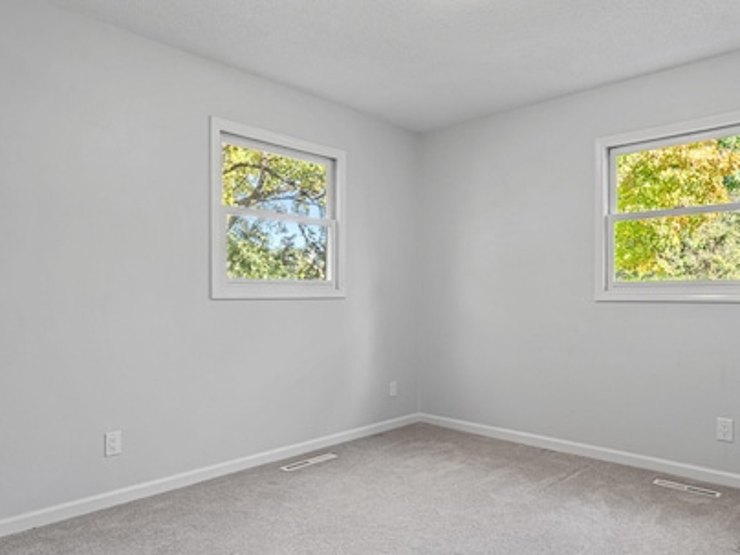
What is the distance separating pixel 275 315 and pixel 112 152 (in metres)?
1.36

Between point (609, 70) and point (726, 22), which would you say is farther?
point (609, 70)

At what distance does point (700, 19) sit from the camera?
2.73 m

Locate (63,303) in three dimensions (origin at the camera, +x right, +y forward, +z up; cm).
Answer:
(-149, 289, -13)

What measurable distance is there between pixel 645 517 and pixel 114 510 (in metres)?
2.67

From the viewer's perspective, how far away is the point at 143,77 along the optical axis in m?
3.21

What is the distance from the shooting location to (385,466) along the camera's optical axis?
11.7ft

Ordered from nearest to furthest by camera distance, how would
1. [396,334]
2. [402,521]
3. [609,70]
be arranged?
[402,521]
[609,70]
[396,334]

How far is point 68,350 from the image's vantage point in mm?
2900

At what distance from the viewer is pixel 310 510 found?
2864mm

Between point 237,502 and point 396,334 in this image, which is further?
point 396,334

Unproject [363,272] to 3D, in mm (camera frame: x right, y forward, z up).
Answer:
(-38, 4380, 39)

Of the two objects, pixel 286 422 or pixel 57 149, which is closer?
pixel 57 149

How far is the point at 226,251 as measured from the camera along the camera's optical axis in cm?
356

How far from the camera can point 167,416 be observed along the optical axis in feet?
10.7

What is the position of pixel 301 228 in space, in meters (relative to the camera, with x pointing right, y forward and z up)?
(-0.48, 4.05, 0.35)

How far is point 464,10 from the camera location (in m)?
2.77

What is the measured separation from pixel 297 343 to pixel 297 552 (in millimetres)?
1686

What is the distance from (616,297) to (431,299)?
1600mm

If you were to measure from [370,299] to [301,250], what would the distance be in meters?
0.73

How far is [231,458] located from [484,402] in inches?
75.5

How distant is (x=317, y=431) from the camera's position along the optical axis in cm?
402

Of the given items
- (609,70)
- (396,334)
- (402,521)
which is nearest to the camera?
(402,521)
